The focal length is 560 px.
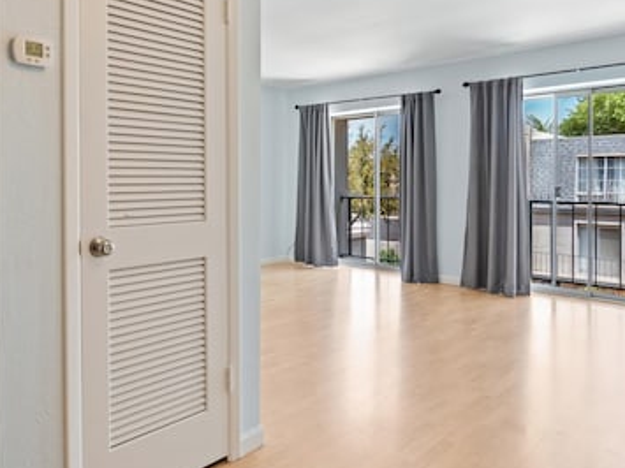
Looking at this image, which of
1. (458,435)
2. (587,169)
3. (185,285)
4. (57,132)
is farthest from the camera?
(587,169)

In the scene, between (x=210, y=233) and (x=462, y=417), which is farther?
(x=462, y=417)

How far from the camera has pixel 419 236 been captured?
20.8ft

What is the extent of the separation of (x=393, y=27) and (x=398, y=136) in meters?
2.28

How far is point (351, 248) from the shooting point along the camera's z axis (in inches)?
303

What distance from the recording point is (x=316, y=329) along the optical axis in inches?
174

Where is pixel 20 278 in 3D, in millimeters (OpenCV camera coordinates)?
(-866, 132, 1604)

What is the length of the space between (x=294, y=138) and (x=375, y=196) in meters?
1.46

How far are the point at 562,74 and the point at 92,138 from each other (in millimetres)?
4854

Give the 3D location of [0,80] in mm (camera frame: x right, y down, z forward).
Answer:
(-897, -441, 1502)

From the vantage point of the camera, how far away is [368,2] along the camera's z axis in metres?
3.97

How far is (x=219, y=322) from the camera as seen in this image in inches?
88.0

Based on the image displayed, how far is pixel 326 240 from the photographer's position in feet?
24.2

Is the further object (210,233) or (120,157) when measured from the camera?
(210,233)

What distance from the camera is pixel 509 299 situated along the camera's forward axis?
18.1 feet

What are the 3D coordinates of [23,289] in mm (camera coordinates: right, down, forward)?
(-859, 163, 1614)

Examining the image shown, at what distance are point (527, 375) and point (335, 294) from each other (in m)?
2.52

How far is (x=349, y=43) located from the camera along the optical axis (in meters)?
5.14

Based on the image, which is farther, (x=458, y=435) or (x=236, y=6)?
(x=458, y=435)

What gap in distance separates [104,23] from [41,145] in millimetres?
466

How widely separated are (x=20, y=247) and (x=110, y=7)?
32.8 inches

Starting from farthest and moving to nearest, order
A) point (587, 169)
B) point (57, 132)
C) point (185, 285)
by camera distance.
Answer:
point (587, 169) → point (185, 285) → point (57, 132)

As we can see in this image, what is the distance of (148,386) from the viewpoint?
6.55 feet
